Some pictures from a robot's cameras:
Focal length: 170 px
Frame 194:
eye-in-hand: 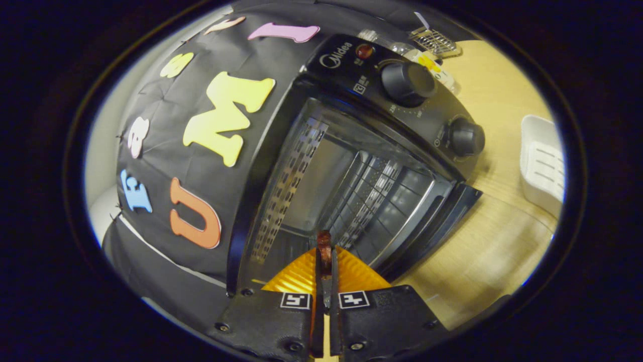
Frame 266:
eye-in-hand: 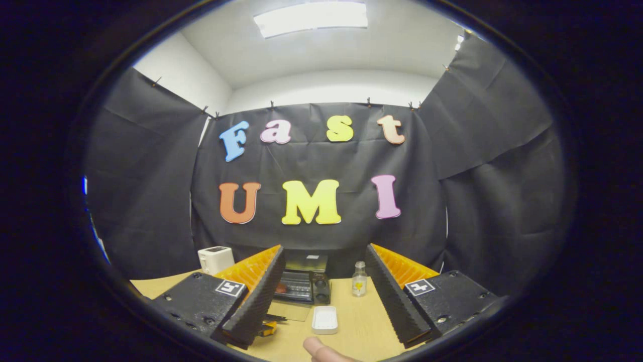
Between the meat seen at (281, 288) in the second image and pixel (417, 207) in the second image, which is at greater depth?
pixel (417, 207) in the second image
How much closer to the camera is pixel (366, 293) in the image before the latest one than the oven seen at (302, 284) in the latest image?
545 mm
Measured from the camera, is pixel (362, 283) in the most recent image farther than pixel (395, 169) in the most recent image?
no
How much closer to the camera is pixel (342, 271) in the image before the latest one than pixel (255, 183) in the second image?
896 mm
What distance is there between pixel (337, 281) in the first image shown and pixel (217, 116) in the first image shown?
609 mm
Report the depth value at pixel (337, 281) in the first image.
81 mm
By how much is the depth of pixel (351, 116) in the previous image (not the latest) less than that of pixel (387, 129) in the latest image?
986 mm
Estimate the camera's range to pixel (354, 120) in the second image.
1138 mm
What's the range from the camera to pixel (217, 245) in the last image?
885 mm
